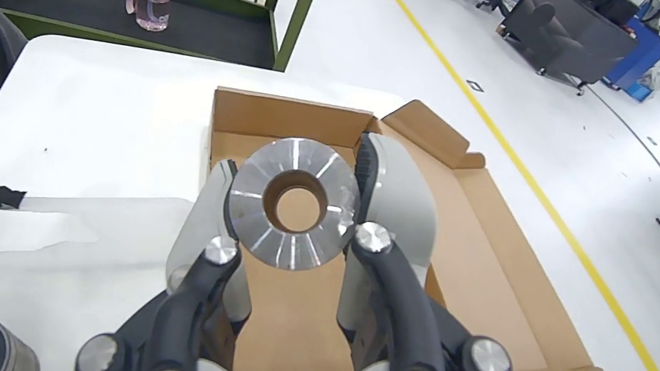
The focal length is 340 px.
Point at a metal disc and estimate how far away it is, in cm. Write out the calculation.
Location: (249, 214)
Edge pixels: (279, 267), (306, 139)
Apparent span = √((306 − 279)² + (267 − 139)²) = 131 px
Actual span ≈ 4.2 cm
Depth = focal length × actual span / apparent span = 340 × 4.2 / 131 = 10.9 cm
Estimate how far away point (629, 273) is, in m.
1.648
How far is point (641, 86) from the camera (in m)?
4.263
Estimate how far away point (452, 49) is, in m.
2.727
